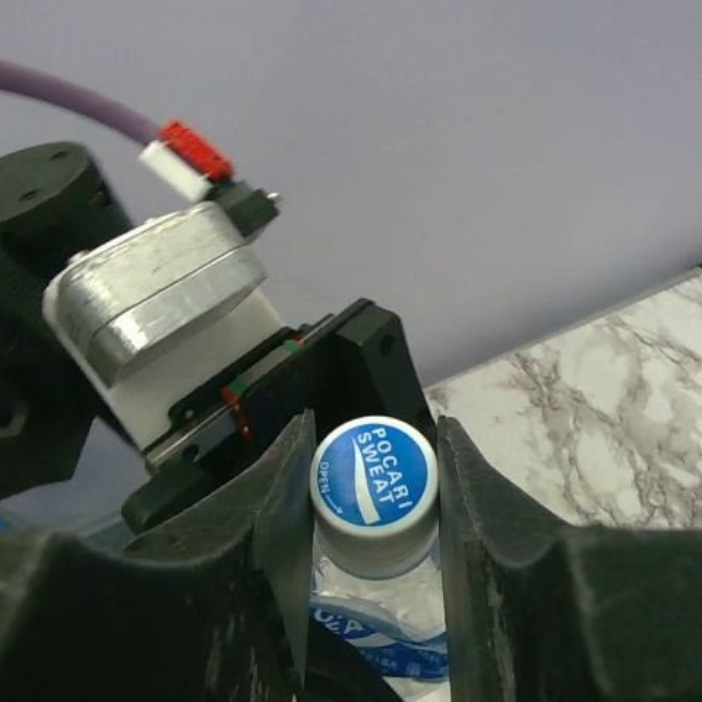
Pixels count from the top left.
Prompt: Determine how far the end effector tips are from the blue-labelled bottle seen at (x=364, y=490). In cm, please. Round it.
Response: 4 centimeters

